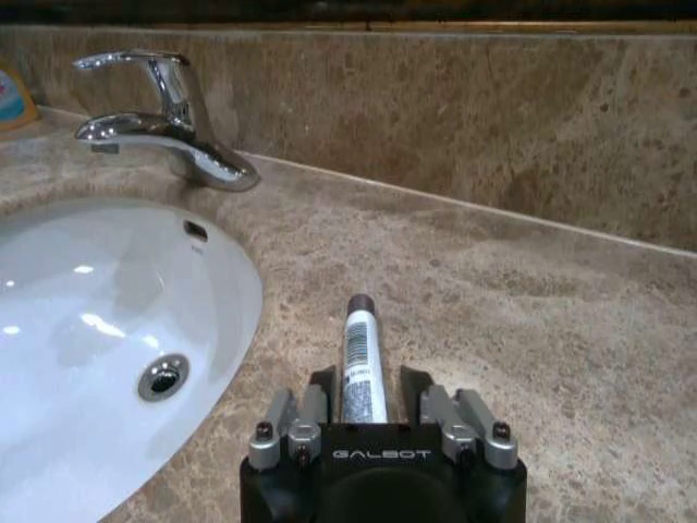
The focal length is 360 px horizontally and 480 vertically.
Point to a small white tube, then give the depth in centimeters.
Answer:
(359, 339), 22.9 centimeters

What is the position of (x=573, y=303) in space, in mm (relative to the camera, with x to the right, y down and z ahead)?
(167, 19, 266)

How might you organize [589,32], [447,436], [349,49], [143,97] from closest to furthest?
[447,436], [589,32], [349,49], [143,97]

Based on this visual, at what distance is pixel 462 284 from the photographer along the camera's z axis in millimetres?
290

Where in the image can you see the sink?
[76,295]

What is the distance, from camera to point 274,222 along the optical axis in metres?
0.379

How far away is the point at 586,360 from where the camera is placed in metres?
0.230

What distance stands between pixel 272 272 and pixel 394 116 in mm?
182

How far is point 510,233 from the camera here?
13.19 inches

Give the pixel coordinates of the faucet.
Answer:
(163, 119)

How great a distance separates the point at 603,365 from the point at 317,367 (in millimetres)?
186

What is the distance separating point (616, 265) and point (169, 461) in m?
0.348

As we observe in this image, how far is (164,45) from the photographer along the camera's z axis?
49.1 centimetres

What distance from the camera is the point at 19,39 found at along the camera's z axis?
73.9cm

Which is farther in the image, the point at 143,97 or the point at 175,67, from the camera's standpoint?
the point at 143,97

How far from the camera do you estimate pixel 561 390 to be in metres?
0.216

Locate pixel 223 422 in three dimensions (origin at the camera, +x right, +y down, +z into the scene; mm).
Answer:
(-79, 71, 218)

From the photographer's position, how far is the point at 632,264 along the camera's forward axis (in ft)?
0.954

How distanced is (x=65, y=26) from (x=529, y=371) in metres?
0.831

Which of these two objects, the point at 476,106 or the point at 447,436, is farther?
the point at 476,106
